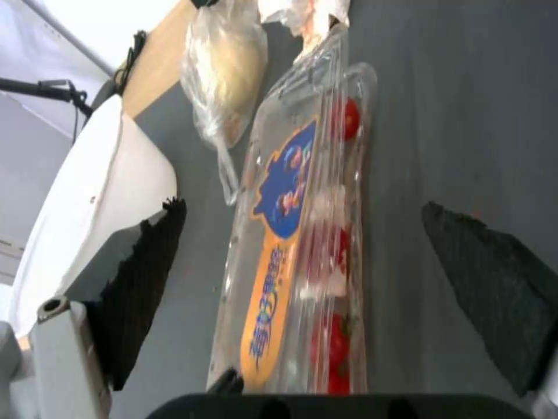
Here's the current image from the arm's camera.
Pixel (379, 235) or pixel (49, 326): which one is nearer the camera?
pixel (49, 326)
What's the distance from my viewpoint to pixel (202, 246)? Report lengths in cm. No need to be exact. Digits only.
29
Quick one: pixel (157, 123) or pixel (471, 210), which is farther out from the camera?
pixel (157, 123)
